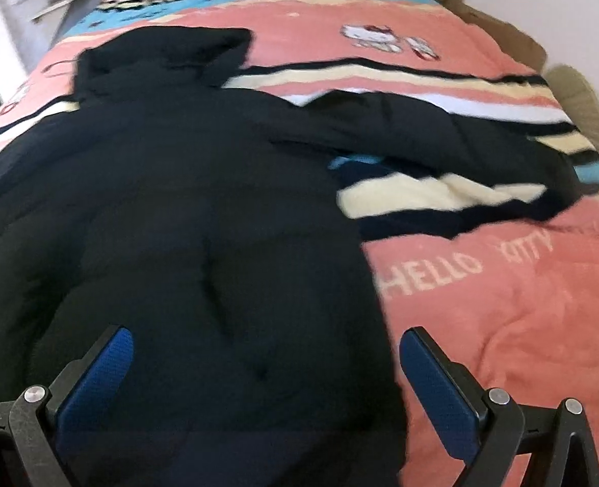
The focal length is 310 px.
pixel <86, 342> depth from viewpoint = 0.173 meters
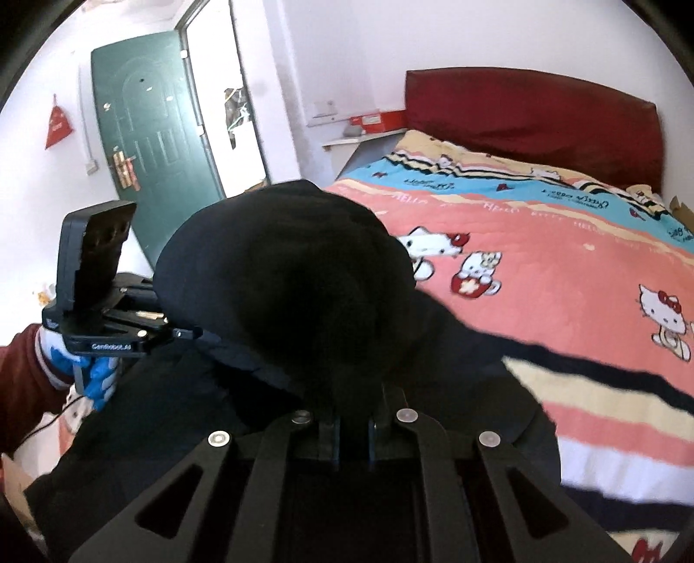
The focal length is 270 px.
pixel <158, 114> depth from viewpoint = 1.090 meters
